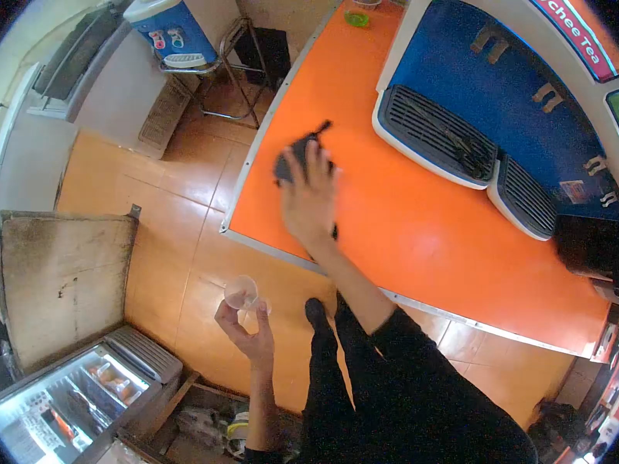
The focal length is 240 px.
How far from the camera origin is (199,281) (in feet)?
4.098

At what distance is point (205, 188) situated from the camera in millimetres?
1237

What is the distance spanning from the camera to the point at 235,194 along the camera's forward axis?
0.425m

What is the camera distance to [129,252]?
1192mm

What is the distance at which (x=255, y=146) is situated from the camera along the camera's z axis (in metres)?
0.421

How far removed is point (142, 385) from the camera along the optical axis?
2.789 ft

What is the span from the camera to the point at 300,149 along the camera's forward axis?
1.339 ft

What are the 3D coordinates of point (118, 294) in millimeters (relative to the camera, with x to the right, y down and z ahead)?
(-1231, 389, 1129)

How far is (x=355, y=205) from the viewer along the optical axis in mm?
414

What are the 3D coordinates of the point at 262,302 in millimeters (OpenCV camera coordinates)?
(-80, 118, 382)

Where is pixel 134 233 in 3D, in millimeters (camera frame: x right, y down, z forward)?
(-1119, -1, 1221)

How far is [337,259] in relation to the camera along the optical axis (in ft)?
1.223
